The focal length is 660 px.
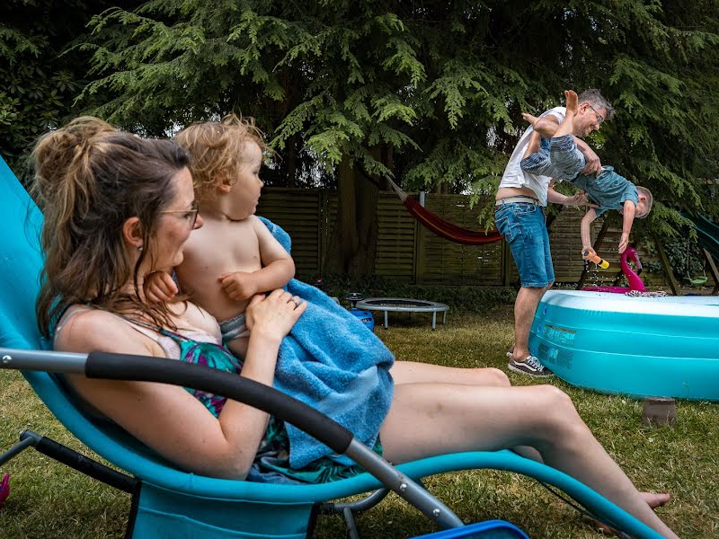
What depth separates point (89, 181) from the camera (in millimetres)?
1238

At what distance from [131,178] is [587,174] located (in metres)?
3.99

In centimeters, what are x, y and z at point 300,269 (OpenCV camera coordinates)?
(-86, -1, 975)

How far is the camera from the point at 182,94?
252 inches

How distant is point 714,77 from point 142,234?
8015 millimetres

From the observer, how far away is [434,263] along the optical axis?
10428 millimetres

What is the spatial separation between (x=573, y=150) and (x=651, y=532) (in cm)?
298

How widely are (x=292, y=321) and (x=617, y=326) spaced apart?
108 inches

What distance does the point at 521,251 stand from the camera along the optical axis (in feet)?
13.5

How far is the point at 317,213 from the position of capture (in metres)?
9.83

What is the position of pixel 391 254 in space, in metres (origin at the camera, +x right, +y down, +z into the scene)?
(0.49, -0.23, 10.23)

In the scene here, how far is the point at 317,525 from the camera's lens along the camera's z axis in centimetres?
210

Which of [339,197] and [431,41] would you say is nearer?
[431,41]

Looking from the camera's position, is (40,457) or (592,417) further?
(592,417)

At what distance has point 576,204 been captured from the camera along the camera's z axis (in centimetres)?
489

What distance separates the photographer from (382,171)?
643 cm

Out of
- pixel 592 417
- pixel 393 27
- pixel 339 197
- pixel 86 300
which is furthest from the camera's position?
pixel 339 197

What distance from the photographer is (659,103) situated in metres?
6.69

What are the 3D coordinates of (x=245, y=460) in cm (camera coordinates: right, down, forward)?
(-22, 37, 127)

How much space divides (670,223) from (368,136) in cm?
411

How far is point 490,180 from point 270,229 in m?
4.79

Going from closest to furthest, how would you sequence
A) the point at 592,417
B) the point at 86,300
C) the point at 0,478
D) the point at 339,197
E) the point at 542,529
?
the point at 86,300, the point at 542,529, the point at 0,478, the point at 592,417, the point at 339,197
